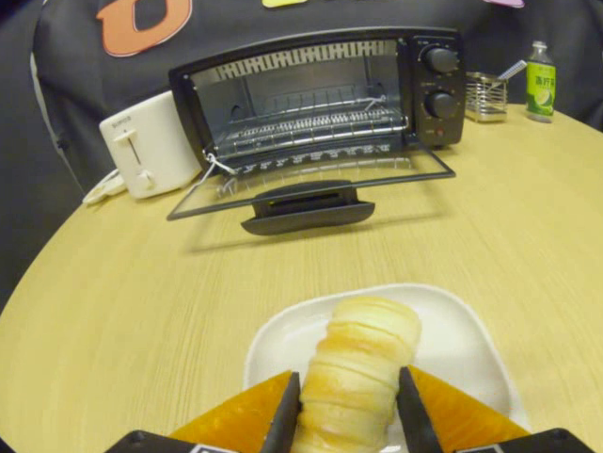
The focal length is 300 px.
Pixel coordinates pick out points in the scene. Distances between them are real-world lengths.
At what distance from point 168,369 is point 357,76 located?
0.542 meters

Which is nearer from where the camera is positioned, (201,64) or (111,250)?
(201,64)

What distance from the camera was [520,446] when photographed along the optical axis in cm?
4.4

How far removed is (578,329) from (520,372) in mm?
60

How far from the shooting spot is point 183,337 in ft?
0.634

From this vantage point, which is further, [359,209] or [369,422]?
[359,209]

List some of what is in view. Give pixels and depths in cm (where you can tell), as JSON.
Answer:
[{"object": "white pop-up toaster", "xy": [147, 143], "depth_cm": 35.9}, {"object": "small wire basket", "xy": [486, 96]}, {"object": "wire rack", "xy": [306, 126]}, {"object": "green bottle", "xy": [542, 82], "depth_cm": 35.9}, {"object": "black toaster oven", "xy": [433, 82], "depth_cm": 28.0}, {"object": "white square plate", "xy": [461, 341], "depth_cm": 14.4}]

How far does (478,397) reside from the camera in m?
0.111

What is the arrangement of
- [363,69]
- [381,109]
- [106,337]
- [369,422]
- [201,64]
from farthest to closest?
[363,69], [381,109], [201,64], [106,337], [369,422]

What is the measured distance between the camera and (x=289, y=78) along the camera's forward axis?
1.556ft

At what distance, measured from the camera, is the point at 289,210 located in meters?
0.243

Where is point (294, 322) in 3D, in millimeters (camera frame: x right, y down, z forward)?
(-6, 69, 184)

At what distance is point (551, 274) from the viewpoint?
16.4cm

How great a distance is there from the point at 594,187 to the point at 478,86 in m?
0.270

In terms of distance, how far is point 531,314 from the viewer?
0.143 metres

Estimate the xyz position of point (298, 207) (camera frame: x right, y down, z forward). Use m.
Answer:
(-0.003, -0.017, 0.242)

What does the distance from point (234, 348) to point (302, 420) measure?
8.3 centimetres

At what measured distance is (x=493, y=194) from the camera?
26.3cm
